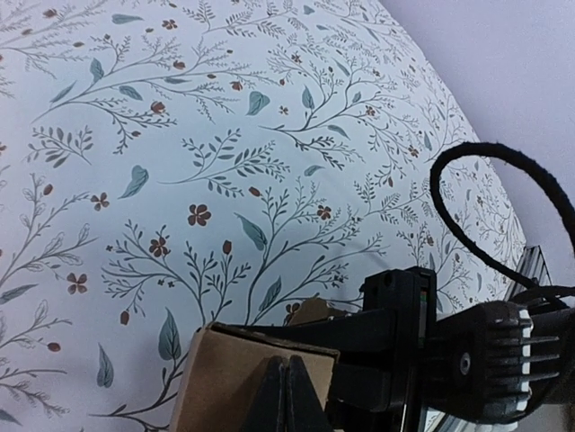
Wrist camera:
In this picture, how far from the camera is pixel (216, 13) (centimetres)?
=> 28.6 centimetres from the camera.
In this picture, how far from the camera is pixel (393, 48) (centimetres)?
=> 45.6 centimetres from the camera.
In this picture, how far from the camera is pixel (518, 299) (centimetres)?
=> 15.6 centimetres from the camera.
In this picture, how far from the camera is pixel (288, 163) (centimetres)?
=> 25.6 centimetres from the camera.
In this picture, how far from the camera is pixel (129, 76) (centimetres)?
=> 21.3 centimetres from the camera.
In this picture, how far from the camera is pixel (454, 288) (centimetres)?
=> 30.8 centimetres from the camera.
